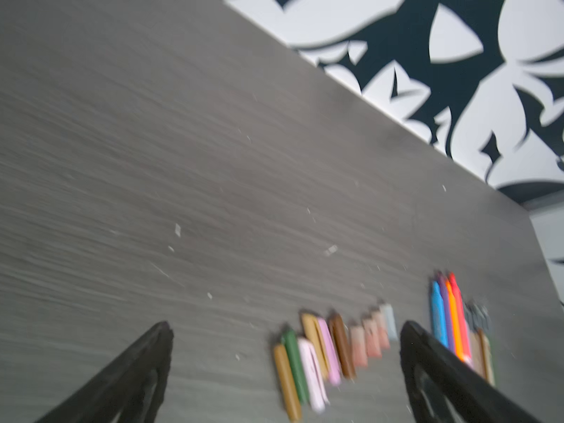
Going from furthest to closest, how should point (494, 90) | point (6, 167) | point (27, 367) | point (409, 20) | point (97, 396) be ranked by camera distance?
point (494, 90), point (409, 20), point (6, 167), point (27, 367), point (97, 396)

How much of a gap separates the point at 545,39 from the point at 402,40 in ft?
0.763

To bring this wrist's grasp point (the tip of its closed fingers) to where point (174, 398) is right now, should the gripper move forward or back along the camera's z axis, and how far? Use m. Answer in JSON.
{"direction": "forward", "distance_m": 0.098}

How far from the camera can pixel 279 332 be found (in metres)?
0.250

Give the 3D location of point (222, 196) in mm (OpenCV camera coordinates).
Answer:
(-68, -16, 271)

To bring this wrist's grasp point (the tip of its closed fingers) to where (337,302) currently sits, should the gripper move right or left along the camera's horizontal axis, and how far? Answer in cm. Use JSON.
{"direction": "right", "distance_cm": 6.8}

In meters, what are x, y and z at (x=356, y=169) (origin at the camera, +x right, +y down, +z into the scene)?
(0.127, -0.068, 0.399)

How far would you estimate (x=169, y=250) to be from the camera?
228 mm

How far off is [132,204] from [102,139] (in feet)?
0.234

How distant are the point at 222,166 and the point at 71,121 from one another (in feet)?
0.485

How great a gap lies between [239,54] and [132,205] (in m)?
0.278

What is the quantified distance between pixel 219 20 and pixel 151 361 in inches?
17.61

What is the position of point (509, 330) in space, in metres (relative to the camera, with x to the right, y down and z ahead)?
(0.414, 0.203, 0.436)

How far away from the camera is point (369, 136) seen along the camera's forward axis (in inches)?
17.77

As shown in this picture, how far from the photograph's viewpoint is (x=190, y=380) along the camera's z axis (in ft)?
0.665

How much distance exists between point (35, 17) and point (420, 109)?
642 mm

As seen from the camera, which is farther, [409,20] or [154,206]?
[409,20]

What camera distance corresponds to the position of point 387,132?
1.588ft

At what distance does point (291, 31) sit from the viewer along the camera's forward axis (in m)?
0.442

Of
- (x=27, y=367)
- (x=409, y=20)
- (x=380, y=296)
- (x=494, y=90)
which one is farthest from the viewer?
(x=494, y=90)

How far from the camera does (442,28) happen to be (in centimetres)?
40.1

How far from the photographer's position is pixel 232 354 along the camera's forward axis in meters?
0.223

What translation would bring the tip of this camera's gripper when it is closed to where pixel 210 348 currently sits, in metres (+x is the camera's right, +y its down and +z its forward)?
(-0.064, 0.067, 0.121)

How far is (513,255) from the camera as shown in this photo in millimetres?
548

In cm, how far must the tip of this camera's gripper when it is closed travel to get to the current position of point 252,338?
15.8

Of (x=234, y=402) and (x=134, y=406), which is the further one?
(x=234, y=402)

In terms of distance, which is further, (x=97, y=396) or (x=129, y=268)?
(x=129, y=268)
